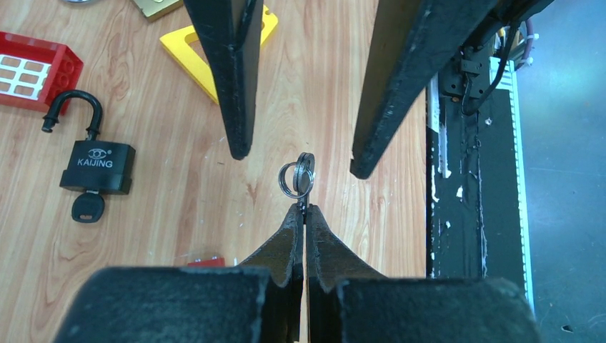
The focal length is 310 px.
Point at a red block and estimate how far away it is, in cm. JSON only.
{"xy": [41, 66], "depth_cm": 32.4}
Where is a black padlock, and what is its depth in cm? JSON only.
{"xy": [95, 175], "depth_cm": 28.6}
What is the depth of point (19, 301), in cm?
27.9
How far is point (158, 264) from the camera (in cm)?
30.4
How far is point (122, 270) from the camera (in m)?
0.035
